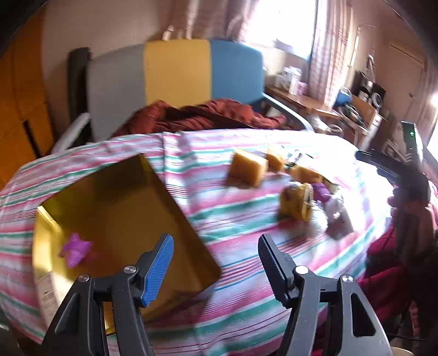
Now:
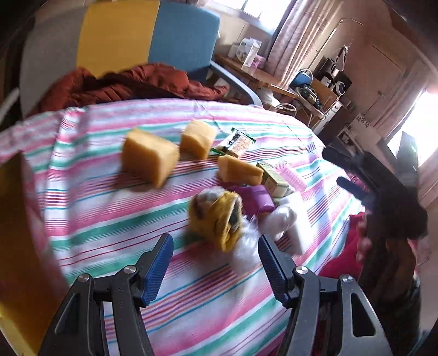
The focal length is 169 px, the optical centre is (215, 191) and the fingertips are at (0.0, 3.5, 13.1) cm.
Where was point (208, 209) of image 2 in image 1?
[293, 193]
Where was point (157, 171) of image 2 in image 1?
[255, 175]
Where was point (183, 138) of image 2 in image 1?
[267, 156]
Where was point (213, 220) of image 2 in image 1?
[296, 200]
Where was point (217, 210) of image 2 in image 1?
[299, 193]
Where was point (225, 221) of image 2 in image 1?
[304, 199]
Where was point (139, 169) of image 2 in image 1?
[243, 174]
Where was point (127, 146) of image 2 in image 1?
[235, 158]
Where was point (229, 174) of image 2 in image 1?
[300, 177]
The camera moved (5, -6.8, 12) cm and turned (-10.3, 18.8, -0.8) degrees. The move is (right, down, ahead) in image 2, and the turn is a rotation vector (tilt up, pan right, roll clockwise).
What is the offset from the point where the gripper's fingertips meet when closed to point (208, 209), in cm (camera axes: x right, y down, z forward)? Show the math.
Same point in image 1: (293, 193)
Lens distortion: small
Without the rotation = (293, 193) rotated by (10.3, -18.8, 0.8) degrees = (233, 164)
Disparity in y = 164 - 209 = -45 px
Pixels from centre = 164 - 191 = -27 px
Depth = (focal length * move down - pixels from centre * move ahead) / disparity = (169 * (-6.8) - (-27) * 12) / (-45) = (-1149.2 - (-324)) / (-45) = -825.2 / (-45) = 18.3 cm
Right of the camera = (x - centre x) * depth / focal length = (208 - 215) * 18.3 / 169 = -0.8 cm
Down from the camera = (y - centre y) * depth / focal length = (209 - 191) * 18.3 / 169 = 1.9 cm
Offset = (right, down, depth) - fingertips = (-0.8, 1.9, 18.3) - (0.0, 3.5, 13.1) = (-0.8, -1.6, 5.2) cm
Would closing now pinch that exact spot? no
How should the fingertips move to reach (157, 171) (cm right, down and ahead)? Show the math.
Same point in image 1: (255, 175)
Lens distortion: too large to triangulate
Depth by eye ~ 20.9 cm
Right of the camera ~ -7.5 cm
Down from the camera ~ -2.6 cm
Offset = (right, down, depth) - fingertips = (-7.5, -2.6, 20.9) - (0.0, 3.5, 13.1) = (-7.5, -6.1, 7.8) cm
Would closing now pinch that exact spot? no
